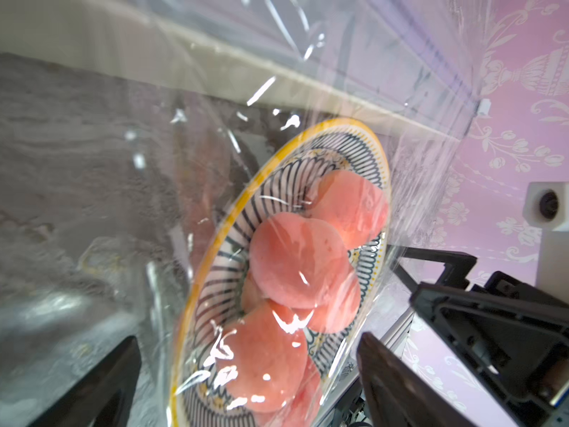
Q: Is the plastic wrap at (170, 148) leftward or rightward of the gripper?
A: Left.
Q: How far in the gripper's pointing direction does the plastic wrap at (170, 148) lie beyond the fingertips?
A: Around 43 mm.
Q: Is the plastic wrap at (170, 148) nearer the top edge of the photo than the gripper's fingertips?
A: Yes.
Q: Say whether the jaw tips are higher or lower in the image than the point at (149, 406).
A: Higher.
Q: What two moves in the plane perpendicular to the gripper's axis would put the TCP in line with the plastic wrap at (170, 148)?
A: Left: 35 mm, up: 63 mm.
